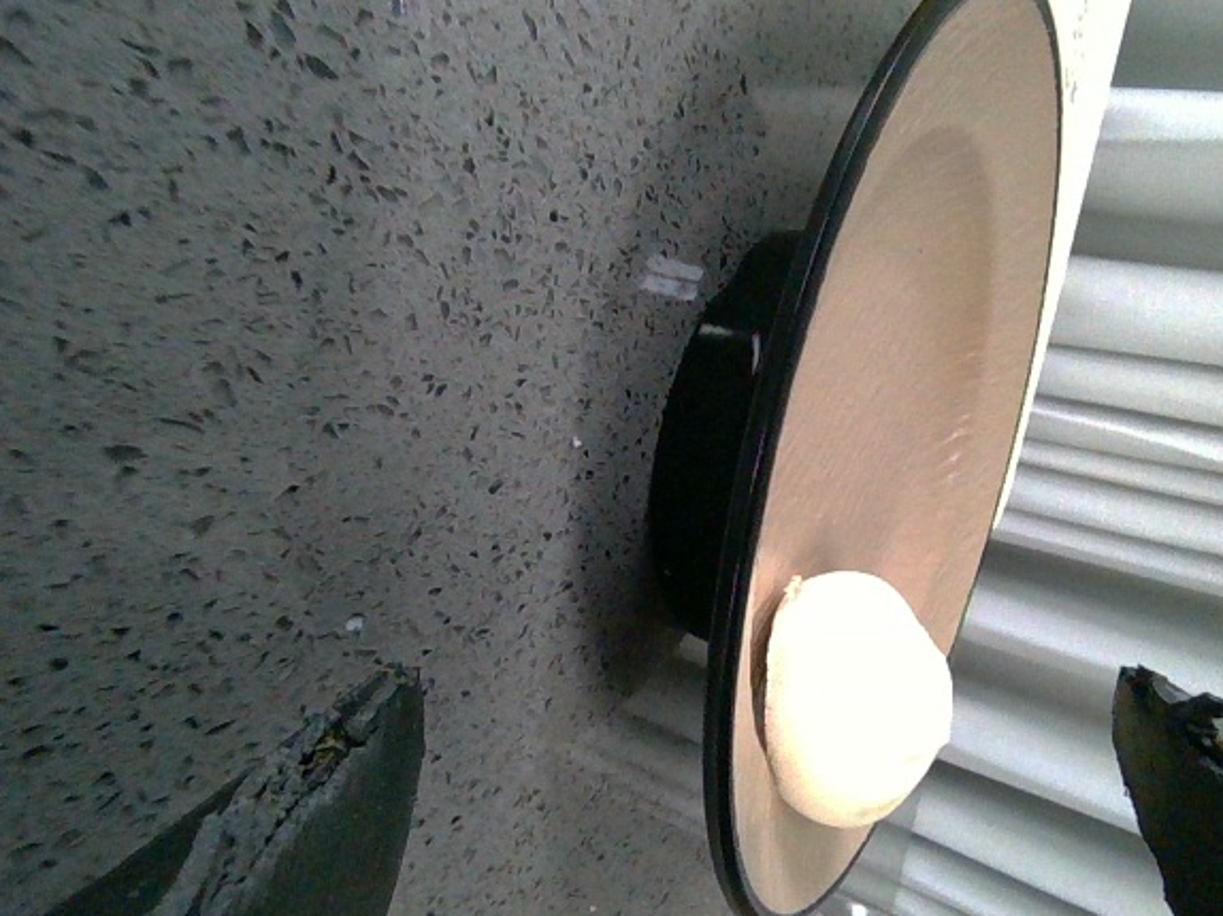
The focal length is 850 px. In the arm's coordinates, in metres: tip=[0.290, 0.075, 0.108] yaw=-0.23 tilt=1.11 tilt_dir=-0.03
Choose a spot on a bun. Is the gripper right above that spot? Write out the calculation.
Bun: pixel (857, 695)
Where the gripper would land: (384, 590)
Gap right in the image ≈ 0.071 m
Gap up in the image ≈ -0.042 m
Image right, in the arm's axes = (cos(yaw), sin(yaw)) = (cos(-0.23), sin(-0.23)) = (0.974, -0.228)
Image up, in the arm's axes = (-sin(yaw), cos(yaw)) = (0.228, 0.974)
Move = gap right · image right + gap up · image up = 0.071 · (0.974, -0.228) + (-0.042) · (0.228, 0.974) = (0.060, -0.057) m
New position = tip + move = (0.290, 0.075) + (0.060, -0.057) = (0.350, 0.018) m
Length of the move = √(0.060² + (-0.057)²) = 0.083 m
Lined up (within 0.02 m)? 0.083 ≥ 0.02, so no
